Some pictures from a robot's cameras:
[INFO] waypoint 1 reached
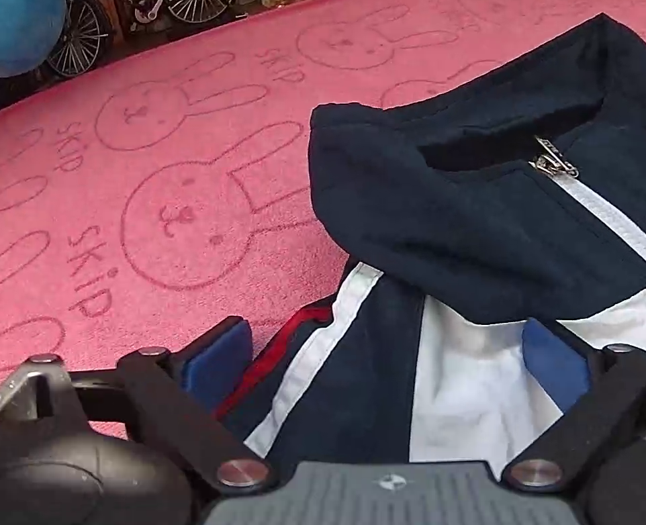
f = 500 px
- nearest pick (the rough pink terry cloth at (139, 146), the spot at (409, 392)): spot at (409, 392)
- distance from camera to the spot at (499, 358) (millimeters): 142
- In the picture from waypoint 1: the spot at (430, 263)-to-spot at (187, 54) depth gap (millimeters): 163
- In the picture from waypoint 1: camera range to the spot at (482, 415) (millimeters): 132
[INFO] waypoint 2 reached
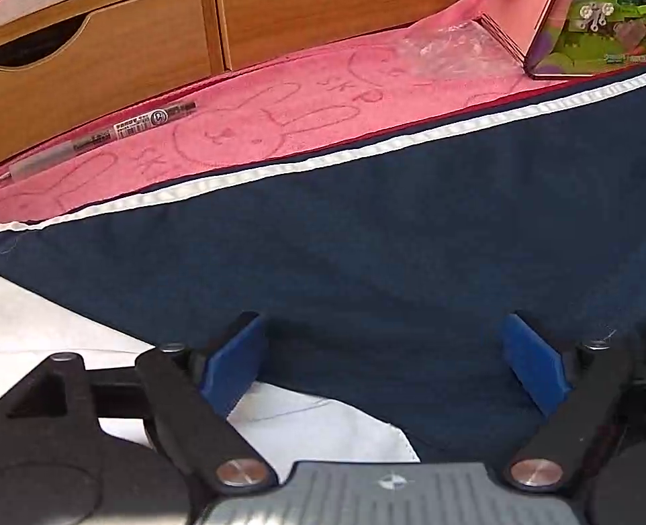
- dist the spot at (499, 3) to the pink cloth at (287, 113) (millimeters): 200
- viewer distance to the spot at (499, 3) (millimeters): 339
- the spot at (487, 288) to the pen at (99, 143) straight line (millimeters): 239
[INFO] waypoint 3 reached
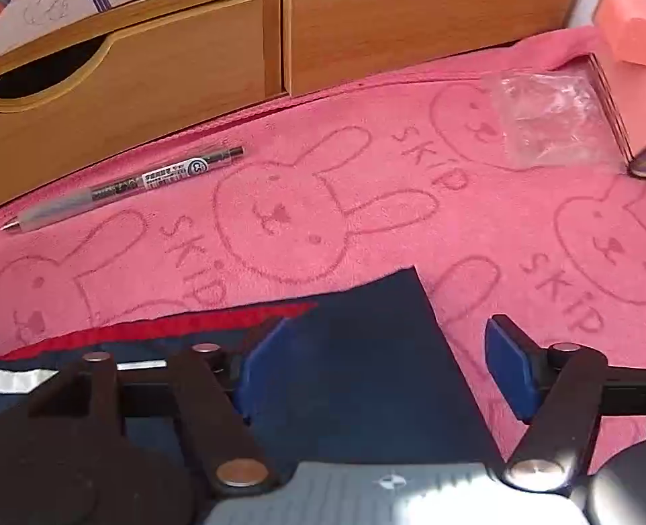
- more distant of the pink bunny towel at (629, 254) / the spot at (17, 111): pink bunny towel at (629, 254)
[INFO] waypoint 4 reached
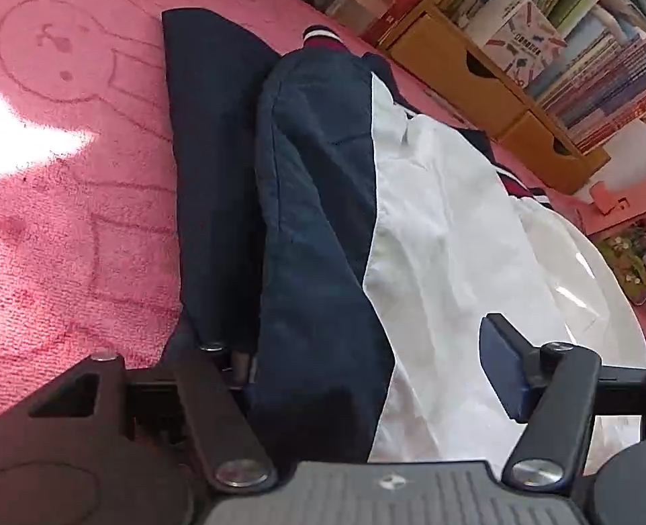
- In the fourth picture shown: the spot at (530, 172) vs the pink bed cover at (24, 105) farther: spot at (530, 172)
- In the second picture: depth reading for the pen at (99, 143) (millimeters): 281
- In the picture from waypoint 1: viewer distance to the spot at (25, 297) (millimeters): 188
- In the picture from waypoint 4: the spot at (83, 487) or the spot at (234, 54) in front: spot at (83, 487)
